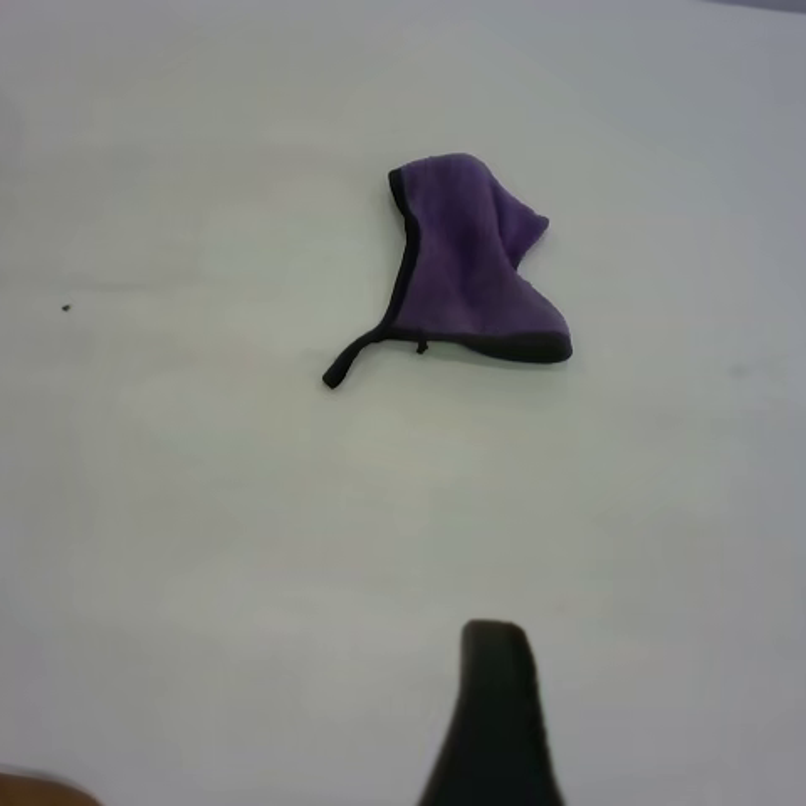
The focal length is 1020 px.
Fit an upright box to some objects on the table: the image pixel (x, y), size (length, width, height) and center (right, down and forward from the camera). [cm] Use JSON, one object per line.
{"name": "purple cloth", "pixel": [459, 281], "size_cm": [13.3, 12.7, 2.8], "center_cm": [2.2, -7.9, 57.8]}

